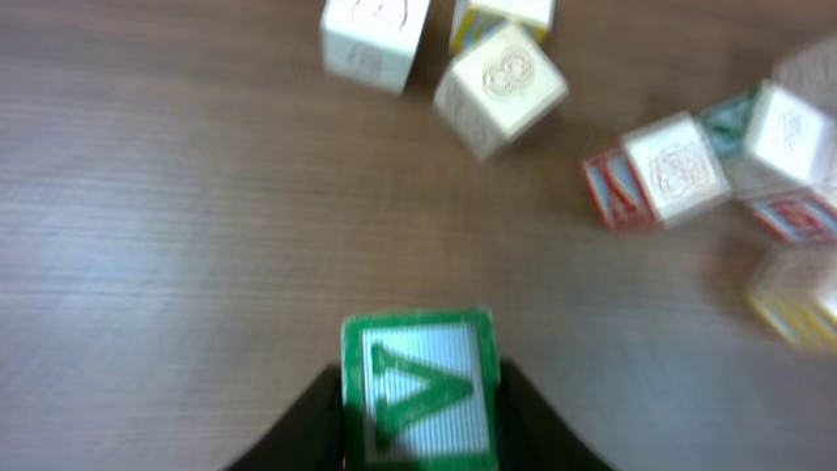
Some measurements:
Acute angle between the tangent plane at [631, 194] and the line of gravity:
2°
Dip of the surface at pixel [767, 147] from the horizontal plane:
3°
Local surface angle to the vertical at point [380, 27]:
85°
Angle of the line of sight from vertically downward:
12°
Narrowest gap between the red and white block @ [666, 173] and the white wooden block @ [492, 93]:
2.4 centimetres
